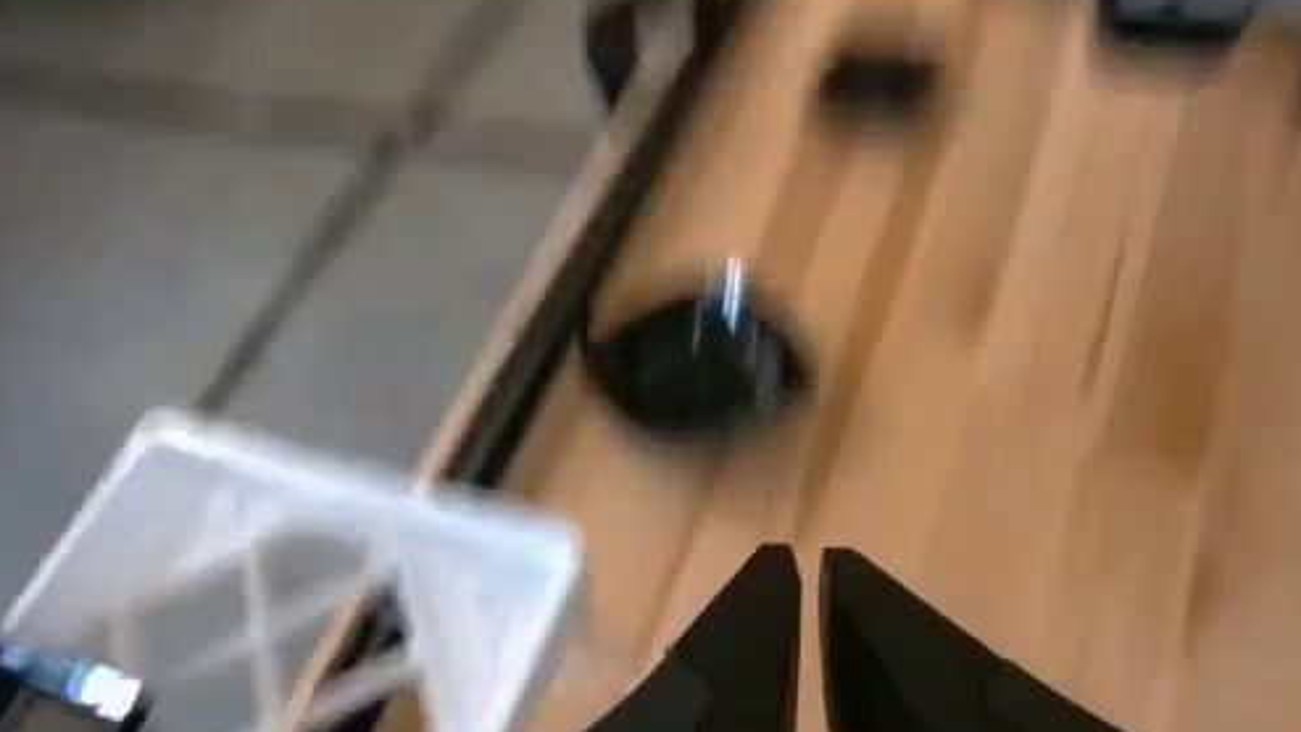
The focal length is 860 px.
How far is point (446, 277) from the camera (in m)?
1.798
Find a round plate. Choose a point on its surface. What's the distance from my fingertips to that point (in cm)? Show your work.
Where the fingertips would meet: pixel (819, 594), depth ≈ 11.0 cm
Round plate: pixel (693, 362), depth ≈ 36.9 cm
Forward = object depth − fingertip depth = 36.9 − 11.0 = 25.9 cm
Right of the fingertips ≈ -3.0 cm
Down from the fingertips ≈ -5.5 cm
Straight-line distance = √(forward² + right² + down²) = √(25.9² + (-3.0)² + (-5.5)²) = 26.6 cm
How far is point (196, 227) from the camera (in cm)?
207.2
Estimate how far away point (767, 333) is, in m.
0.366
